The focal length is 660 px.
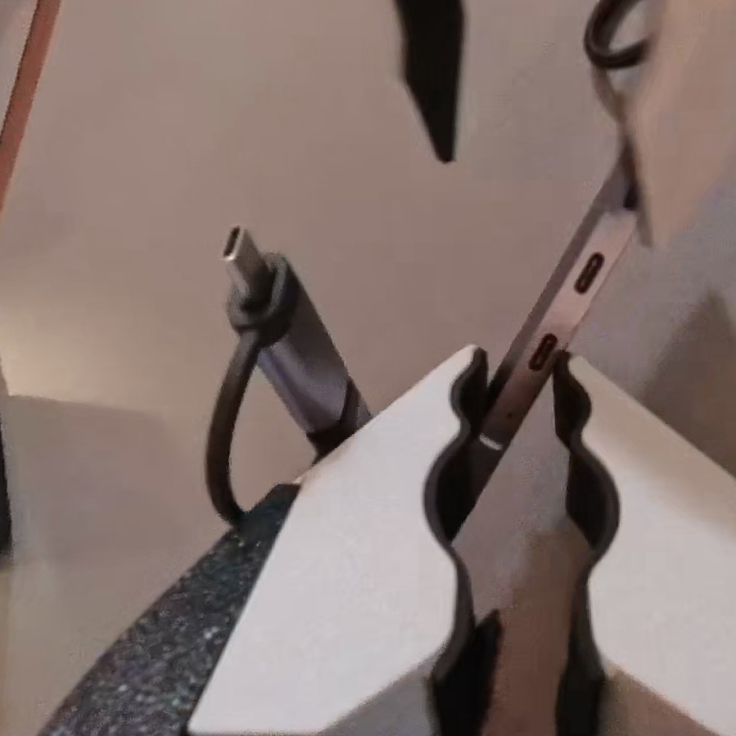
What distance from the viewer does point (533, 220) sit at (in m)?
0.182

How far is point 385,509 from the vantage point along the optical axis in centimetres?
9.1

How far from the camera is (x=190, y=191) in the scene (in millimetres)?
280

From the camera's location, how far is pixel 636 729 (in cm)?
6.2
